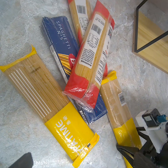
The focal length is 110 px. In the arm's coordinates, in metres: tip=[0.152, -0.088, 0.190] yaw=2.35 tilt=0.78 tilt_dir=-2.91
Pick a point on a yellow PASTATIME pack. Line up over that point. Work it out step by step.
Yellow PASTATIME pack: pixel (50, 102)
Where the gripper would land: (50, 130)
Gap right in the image ≈ -0.005 m
Gap up in the image ≈ 0.058 m
Image right, in the arm's axes = (cos(yaw), sin(yaw)) = (cos(2.35), sin(2.35)) = (-0.703, 0.711)
Image up, in the arm's axes = (-sin(yaw), cos(yaw)) = (-0.711, -0.703)
Move = gap right * image right + gap up * image up = -0.005 * (-0.703, 0.711) + 0.058 * (-0.711, -0.703) = (-0.038, -0.044) m
New position = tip + move = (0.152, -0.088) + (-0.038, -0.044) = (0.114, -0.132) m
Length of the move = sqrt((-0.038)^2 + (-0.044)^2) = 0.058 m
Lined up already (within 0.02 m)? 0.058 >= 0.02, so no
